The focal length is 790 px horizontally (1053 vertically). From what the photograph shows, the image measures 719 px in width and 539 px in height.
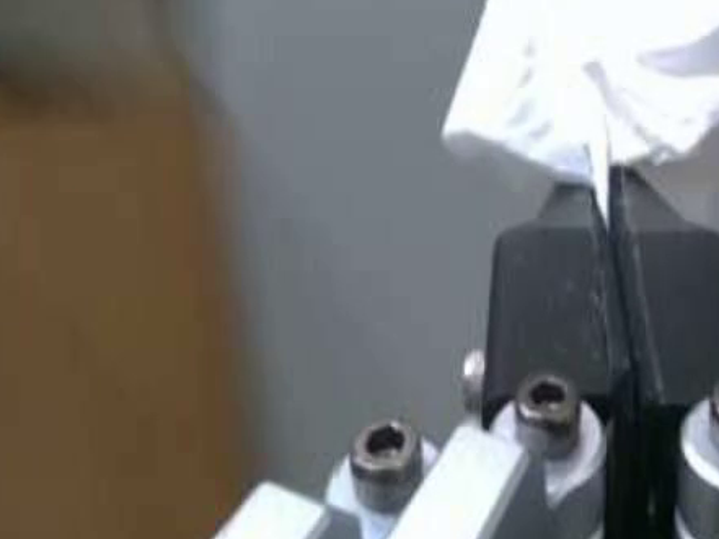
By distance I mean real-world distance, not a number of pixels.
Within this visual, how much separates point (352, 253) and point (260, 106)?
0.10 m

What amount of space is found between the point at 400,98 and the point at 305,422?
0.23m

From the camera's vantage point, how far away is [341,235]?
57.4cm

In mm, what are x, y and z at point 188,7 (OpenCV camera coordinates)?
(-111, -132, 559)

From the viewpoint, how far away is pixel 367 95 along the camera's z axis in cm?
52.5

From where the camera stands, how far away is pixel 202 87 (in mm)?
579

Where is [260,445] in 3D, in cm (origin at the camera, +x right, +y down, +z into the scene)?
(-7.6, 10.6, 68.2)

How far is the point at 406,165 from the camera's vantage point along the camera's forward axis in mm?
531

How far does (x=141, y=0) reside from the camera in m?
0.57

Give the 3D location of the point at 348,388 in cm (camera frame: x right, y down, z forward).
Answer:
(-0.6, 6.7, 62.2)

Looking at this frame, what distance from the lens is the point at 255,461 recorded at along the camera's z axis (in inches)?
27.19

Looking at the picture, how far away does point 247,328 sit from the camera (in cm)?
64.2

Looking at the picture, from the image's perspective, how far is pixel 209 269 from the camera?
638 mm

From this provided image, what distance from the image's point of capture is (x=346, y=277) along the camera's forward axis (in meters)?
0.58
